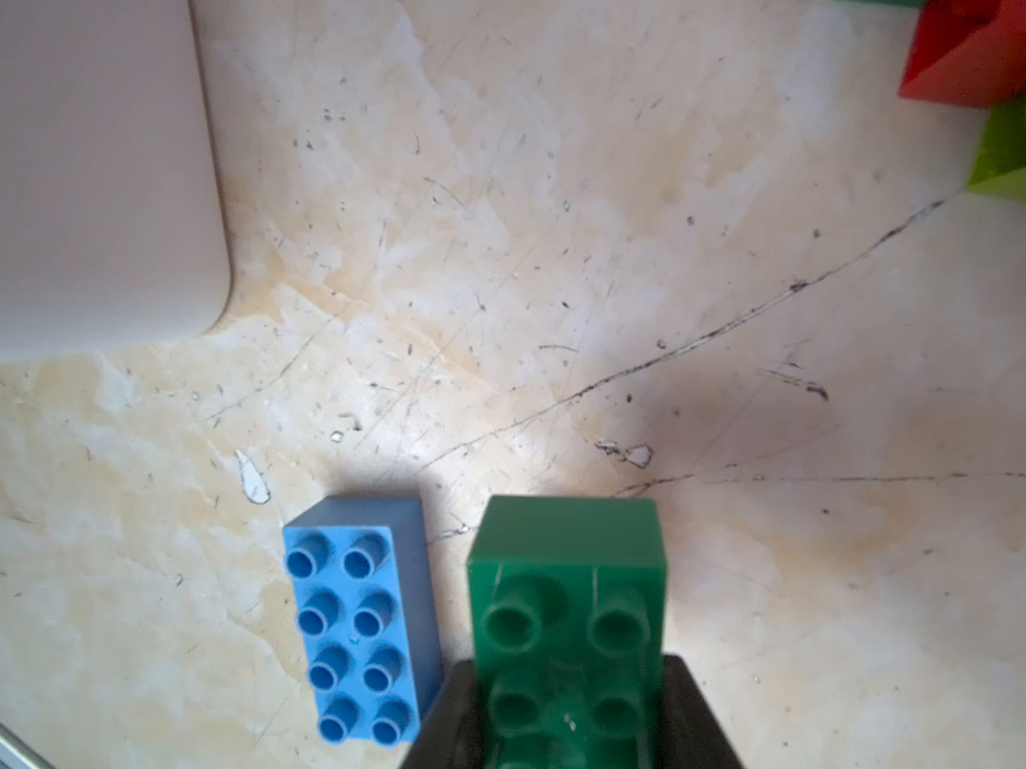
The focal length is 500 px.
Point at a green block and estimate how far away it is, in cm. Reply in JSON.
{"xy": [566, 558], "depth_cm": 7.9}
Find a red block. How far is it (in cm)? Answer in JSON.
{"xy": [998, 38], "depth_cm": 8.6}
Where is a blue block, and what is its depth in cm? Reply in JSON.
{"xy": [354, 545], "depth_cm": 13.0}
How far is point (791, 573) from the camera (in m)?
0.139
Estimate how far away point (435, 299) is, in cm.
13.6
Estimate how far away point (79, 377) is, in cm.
15.6
